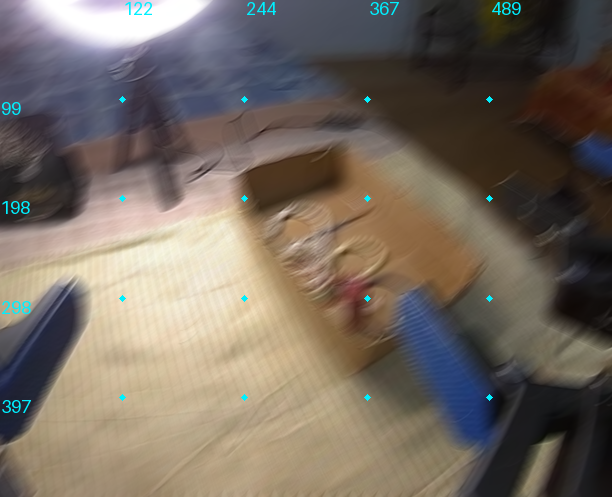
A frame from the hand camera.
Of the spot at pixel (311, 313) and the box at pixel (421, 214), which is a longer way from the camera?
The box at pixel (421, 214).
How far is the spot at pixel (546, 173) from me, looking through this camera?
1306 mm.
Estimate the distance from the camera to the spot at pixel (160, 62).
900 mm.
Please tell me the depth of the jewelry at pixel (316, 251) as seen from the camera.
430 mm.
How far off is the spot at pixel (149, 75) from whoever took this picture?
412 mm.
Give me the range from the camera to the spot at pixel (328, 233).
471 mm.
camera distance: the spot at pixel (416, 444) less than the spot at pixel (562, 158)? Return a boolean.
True
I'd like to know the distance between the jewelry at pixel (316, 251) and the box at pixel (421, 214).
130 mm.
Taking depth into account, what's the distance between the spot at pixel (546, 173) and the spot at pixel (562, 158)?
247 mm.
